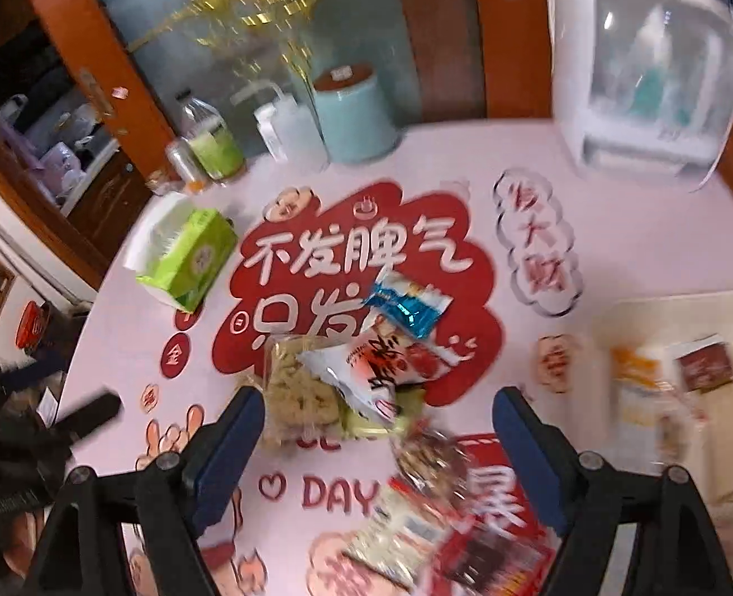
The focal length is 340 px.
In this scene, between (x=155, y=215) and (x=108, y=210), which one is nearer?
(x=155, y=215)

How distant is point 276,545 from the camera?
24.5 centimetres

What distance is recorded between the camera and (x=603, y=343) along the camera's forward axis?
245mm

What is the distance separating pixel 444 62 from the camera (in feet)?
1.48

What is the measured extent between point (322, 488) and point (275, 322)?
0.19 metres

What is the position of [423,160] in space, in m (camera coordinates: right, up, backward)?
(0.082, 0.201, -0.466)

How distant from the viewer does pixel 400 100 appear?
530 mm

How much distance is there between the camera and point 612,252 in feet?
1.02

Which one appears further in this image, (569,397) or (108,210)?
(108,210)

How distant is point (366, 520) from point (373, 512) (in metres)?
0.01

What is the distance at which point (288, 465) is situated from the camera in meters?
0.29

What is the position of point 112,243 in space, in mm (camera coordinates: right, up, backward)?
(-1101, 233, -1166)

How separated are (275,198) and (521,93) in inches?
17.24

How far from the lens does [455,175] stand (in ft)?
1.42

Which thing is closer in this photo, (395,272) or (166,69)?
(395,272)

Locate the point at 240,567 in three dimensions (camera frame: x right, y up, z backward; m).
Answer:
(-0.124, -0.258, -0.236)

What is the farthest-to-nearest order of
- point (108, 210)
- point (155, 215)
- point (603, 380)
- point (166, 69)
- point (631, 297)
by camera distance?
1. point (108, 210)
2. point (166, 69)
3. point (155, 215)
4. point (631, 297)
5. point (603, 380)

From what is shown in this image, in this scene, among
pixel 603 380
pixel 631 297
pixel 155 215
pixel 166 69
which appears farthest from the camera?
pixel 166 69

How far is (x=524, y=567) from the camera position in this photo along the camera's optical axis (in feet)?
0.60

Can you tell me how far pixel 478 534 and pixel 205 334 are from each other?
370 mm

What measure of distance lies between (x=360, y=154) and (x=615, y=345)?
41.8cm

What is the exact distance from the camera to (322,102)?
0.41m

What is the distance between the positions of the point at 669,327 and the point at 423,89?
516mm
